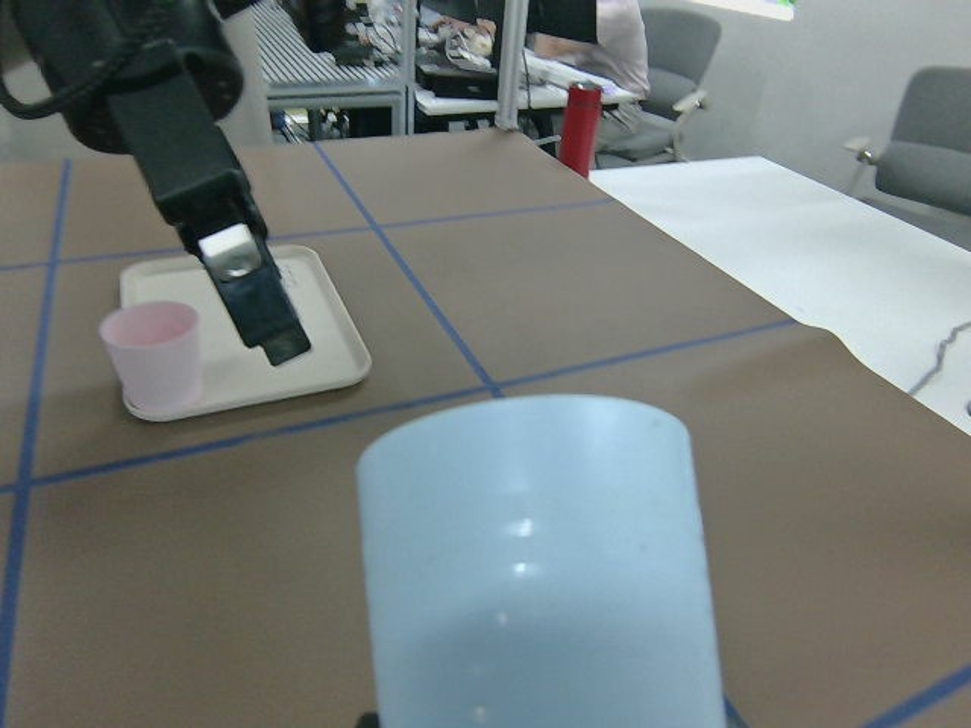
Sweeping the gripper from the image's left edge toward its right edge, which object does it meet first, the pale pink IKEA cup seen at (149, 337) or the pale blue plastic cup seen at (537, 567)?
the pale pink IKEA cup
If someone said the pale blue plastic cup seen at (537, 567) is to the right of the pale pink IKEA cup seen at (149, 337) in this photo, would they be wrong?
no
If you rotated this photo by 180 degrees, would the pale pink IKEA cup seen at (149, 337) be the higher of the two, compared with the pale blue plastic cup seen at (537, 567)?
no
